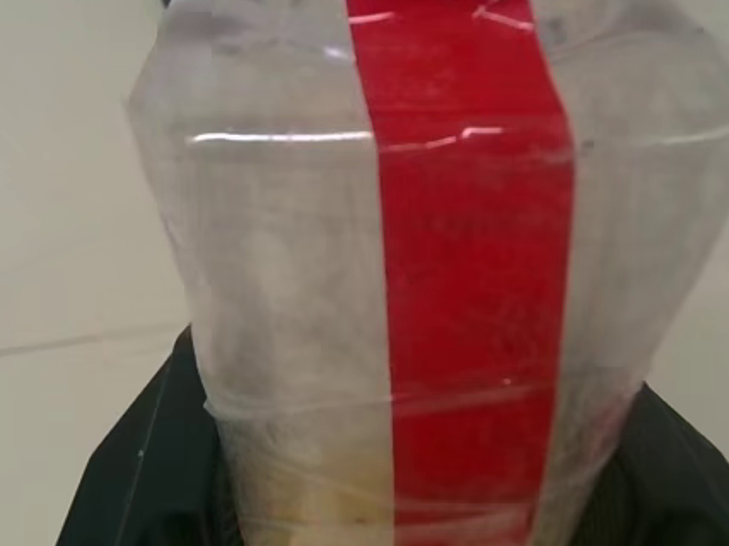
Distance of the spot at x=620, y=444 from the lens in centimeters? A rough figure will do. Leave out the unit.
7
i need the depth for the spot at x=193, y=422
In centimeters, please. A rough figure will do. Leave out the unit.
6
Determine whether the spot at x=34, y=342 is positioned farther from the camera than the spot at x=629, y=463.
yep
distance from camera to the spot at x=417, y=538 in centimeters? A rough figure will do. Leave out the unit.
6
How far is the spot at x=719, y=543 from me, looking through this camera in centimeters? A rough figure will do. Leave out the unit.
6
the depth at the spot at x=333, y=524 in centimeters? A rough figure will do. Leave out the unit.
6
